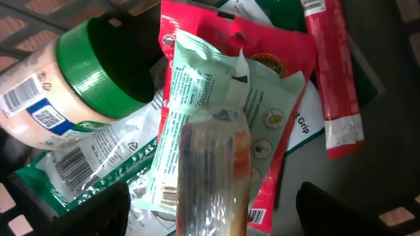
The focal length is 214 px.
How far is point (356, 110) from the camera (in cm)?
16.6
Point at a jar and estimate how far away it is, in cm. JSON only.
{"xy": [46, 98], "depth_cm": 12.4}
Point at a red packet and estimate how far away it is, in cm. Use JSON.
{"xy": [279, 52], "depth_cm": 15.2}
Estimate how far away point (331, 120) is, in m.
0.168
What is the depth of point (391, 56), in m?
0.167
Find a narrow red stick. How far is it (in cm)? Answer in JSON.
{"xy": [334, 72], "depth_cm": 16.1}
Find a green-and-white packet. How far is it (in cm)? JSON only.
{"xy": [85, 167], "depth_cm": 18.9}
